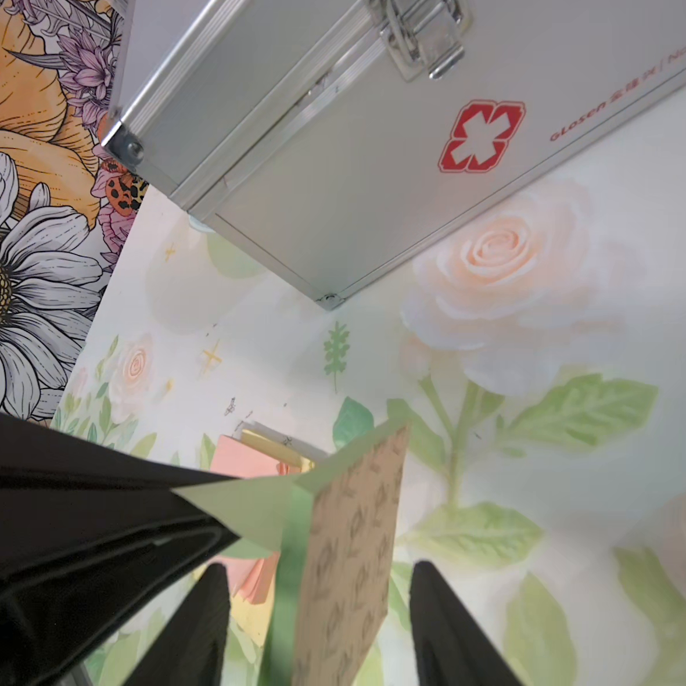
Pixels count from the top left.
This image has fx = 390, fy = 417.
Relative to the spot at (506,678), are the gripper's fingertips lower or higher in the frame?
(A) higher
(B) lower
A
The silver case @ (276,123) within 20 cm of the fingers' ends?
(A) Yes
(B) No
A
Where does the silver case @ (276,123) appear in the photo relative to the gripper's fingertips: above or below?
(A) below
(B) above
B
